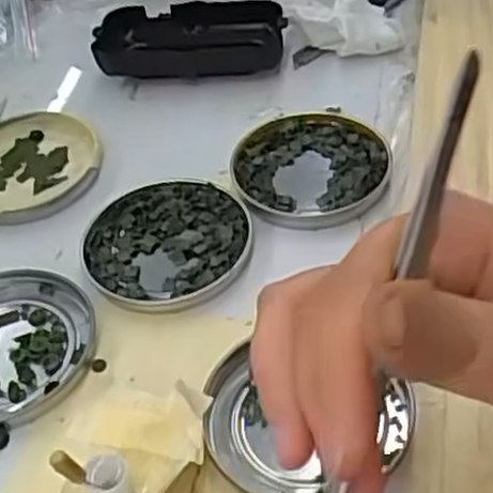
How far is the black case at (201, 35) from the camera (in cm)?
46.6
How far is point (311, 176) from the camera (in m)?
0.391
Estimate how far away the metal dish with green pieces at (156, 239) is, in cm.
36.8
